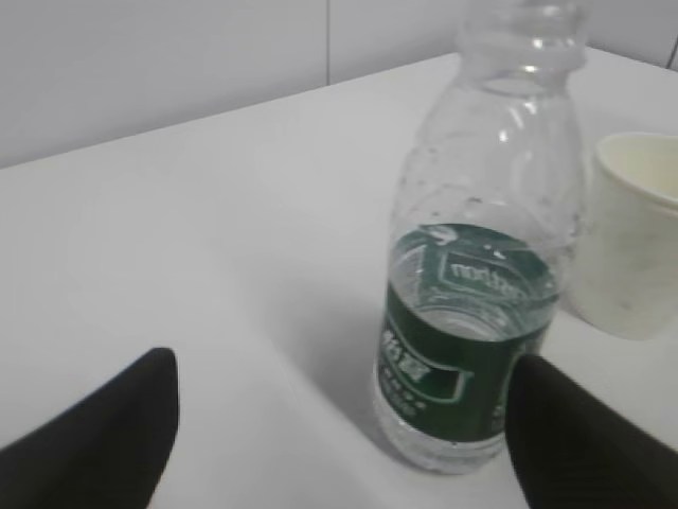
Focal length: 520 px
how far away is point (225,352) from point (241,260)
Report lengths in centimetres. 7.0 cm
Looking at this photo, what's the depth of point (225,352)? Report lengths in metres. 0.241 m
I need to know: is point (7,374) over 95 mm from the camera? yes
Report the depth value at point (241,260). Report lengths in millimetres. 298 mm
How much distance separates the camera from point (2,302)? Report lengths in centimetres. 26.2 cm
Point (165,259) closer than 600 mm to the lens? yes
